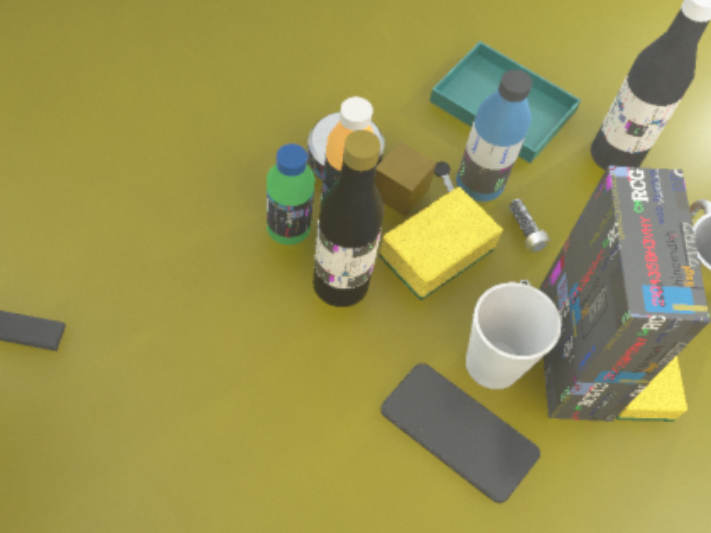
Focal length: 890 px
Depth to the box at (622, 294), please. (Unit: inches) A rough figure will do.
29 inches.
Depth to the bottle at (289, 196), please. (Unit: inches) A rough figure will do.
35 inches.
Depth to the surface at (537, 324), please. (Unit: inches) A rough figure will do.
34 inches.
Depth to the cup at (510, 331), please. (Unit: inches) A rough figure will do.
36 inches.
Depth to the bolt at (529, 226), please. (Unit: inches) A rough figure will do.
39 inches.
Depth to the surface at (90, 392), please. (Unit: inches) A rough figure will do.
34 inches.
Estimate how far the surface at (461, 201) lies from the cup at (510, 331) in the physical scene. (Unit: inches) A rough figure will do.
6 inches.
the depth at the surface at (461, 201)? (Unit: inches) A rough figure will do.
38 inches.
